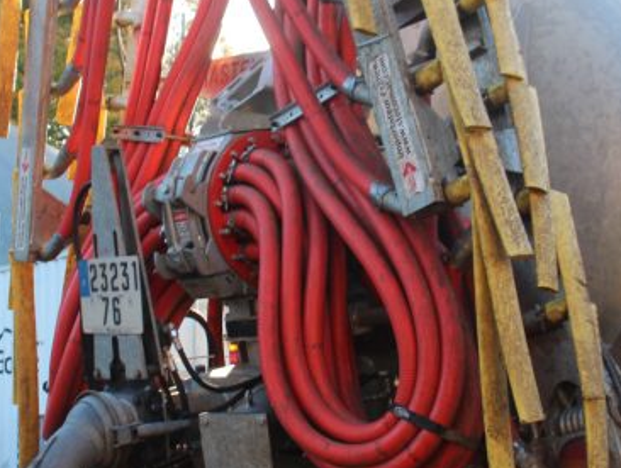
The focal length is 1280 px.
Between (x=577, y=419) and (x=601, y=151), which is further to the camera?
(x=601, y=151)

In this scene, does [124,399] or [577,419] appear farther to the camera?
[124,399]

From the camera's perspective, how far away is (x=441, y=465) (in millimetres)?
3096

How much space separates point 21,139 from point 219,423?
4.97 ft

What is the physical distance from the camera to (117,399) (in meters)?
3.71

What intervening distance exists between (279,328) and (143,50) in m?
1.45

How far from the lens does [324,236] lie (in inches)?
133

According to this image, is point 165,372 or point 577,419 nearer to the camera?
point 577,419

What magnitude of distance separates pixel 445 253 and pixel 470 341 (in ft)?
0.94

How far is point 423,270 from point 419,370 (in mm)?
250

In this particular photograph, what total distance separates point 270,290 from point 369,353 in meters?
0.42

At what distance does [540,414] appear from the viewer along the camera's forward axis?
2908mm

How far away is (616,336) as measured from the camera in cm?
364

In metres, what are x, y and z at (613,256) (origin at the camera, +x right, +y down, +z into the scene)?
(0.87, 0.07, 3.64)

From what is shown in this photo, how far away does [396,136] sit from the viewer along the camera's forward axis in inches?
123

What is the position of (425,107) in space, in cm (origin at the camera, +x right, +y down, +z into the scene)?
(28, -31, 313)

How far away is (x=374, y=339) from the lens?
366 cm

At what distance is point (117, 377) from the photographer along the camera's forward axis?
3886mm

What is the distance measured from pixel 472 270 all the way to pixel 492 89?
17.8 inches

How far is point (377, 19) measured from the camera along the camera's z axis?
3.16 m

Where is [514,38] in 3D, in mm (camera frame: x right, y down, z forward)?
(490, -470, 3067)
